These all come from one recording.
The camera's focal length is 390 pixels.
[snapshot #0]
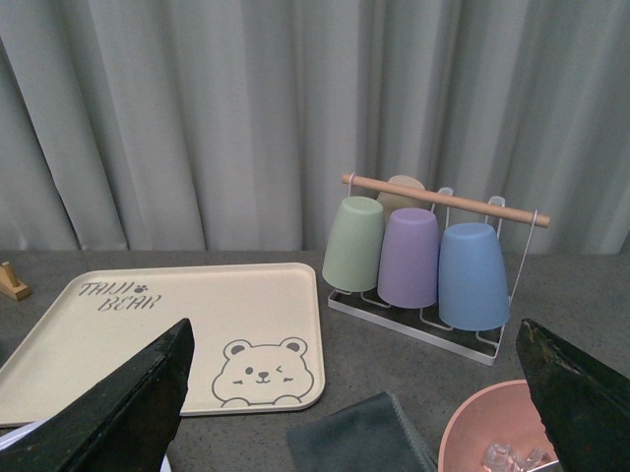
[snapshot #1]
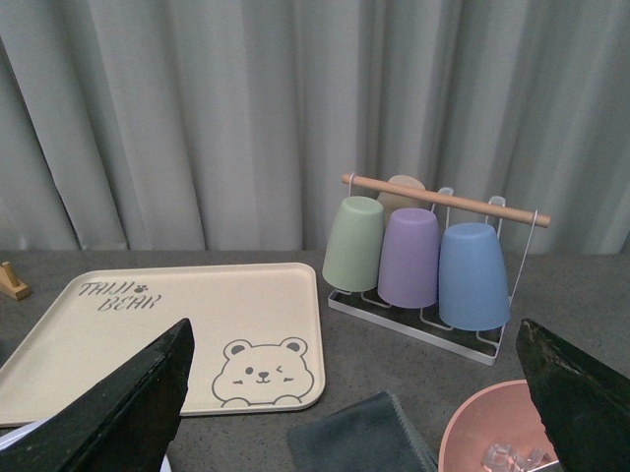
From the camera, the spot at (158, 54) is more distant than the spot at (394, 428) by 0.158 m.
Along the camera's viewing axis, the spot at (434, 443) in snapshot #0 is 0.378 m out.
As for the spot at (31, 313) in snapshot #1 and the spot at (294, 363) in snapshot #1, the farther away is the spot at (31, 313) in snapshot #1.
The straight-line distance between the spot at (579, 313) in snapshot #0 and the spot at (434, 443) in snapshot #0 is 0.321 m.
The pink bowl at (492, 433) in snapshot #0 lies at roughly 0.337 m from the camera.
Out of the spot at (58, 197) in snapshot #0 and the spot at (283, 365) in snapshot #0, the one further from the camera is the spot at (58, 197) in snapshot #0.
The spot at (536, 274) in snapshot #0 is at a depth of 0.631 m.
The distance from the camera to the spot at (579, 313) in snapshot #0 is 0.547 m.
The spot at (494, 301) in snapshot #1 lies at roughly 0.425 m from the camera.
